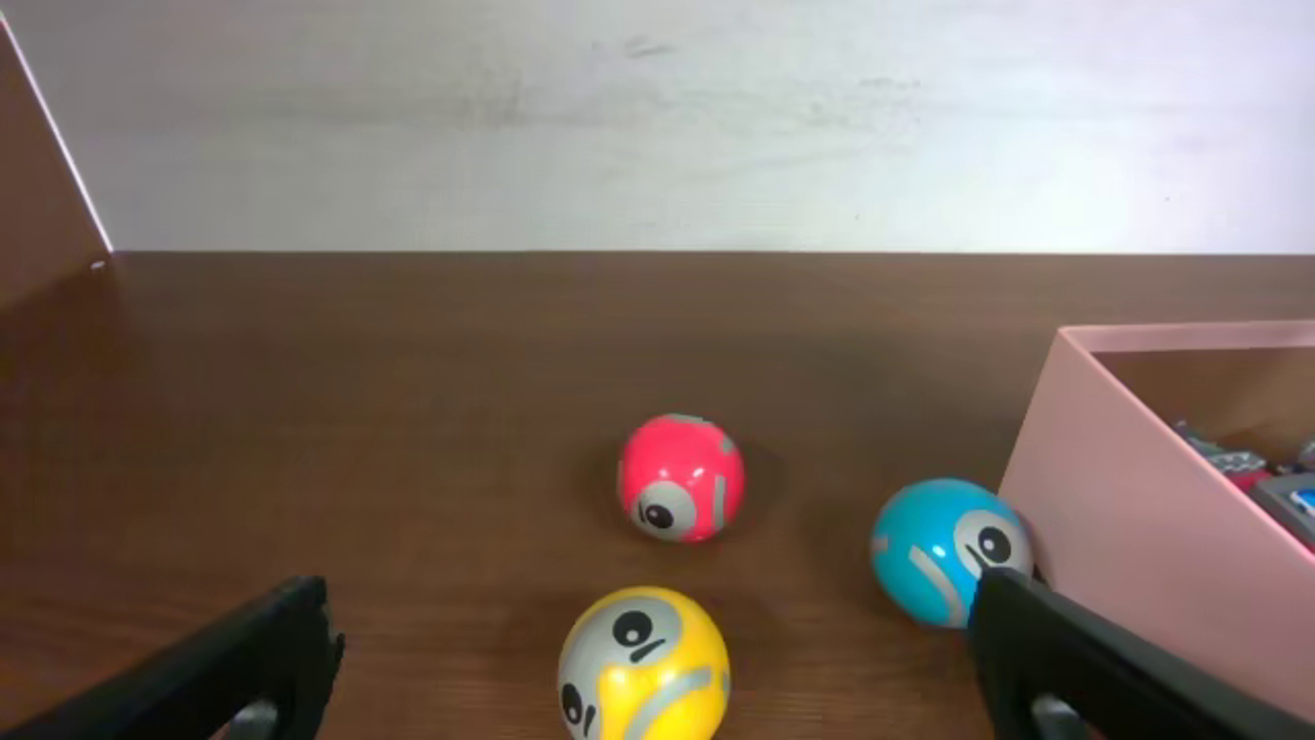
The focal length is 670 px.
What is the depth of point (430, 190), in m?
0.599
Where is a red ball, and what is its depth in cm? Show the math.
Location: (683, 465)
Opposite edges: (681, 416), (681, 541)
Size in the image = 541 - 416 = 125 px
Real size ≈ 5.6 cm
Depth = focal length * real size / size in the image = 670 * 5.6 / 125 = 30.0 cm
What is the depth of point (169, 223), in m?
0.625
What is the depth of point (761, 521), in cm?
33.1
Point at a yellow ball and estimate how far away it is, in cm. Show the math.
Location: (646, 660)
Opposite edges: (559, 662), (728, 662)
Size in the image = 728 - 559 = 169 px
Real size ≈ 5.4 cm
Depth = focal length * real size / size in the image = 670 * 5.4 / 169 = 21.4 cm
